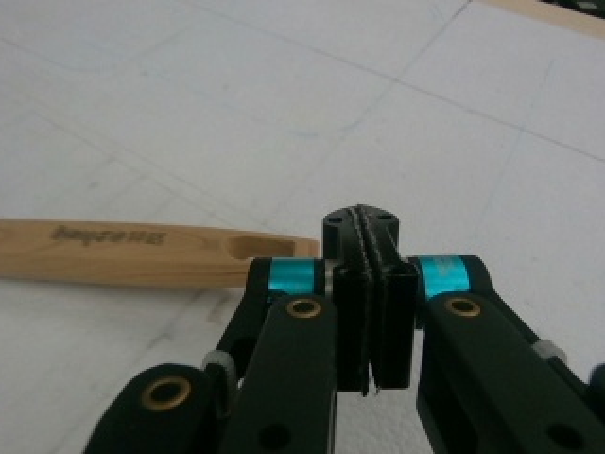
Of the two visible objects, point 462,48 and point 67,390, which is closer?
point 67,390

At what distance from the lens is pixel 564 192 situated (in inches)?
7.16

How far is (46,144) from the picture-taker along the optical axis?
0.191 metres

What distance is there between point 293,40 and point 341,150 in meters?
0.102

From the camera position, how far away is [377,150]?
194 mm

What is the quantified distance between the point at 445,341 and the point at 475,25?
0.280 m

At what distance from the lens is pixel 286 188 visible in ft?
0.585

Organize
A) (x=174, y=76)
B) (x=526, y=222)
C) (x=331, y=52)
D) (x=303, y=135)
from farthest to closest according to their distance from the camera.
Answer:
(x=331, y=52), (x=174, y=76), (x=303, y=135), (x=526, y=222)

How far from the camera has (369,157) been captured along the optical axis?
191 mm

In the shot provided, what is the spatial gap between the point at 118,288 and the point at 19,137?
0.338 ft

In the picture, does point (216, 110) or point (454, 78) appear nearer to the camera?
point (216, 110)

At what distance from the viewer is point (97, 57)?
0.236 metres

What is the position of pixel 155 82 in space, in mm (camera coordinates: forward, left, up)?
(223, 79, 78)

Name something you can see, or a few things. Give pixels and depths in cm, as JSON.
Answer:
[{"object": "handle", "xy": [120, 250], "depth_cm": 13.4}]

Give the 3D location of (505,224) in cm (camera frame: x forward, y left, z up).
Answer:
(16.9, -8.5, 0.1)

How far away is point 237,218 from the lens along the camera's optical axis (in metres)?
0.168

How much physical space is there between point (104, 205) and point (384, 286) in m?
0.137

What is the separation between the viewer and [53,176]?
7.04 inches
